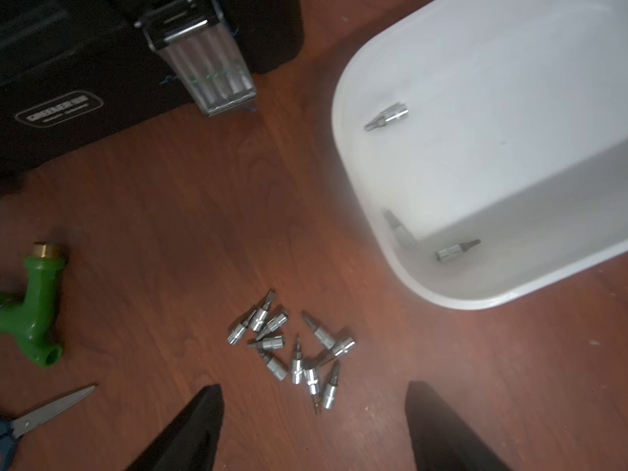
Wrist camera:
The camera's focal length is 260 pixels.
How far ahead, along the approach direction, is the green pipe fitting at (27, 310) from the gripper fingers (mm)? 128 mm.
What direction, left or right, puts the gripper in line with the green pipe fitting at (27, 310)? Left.
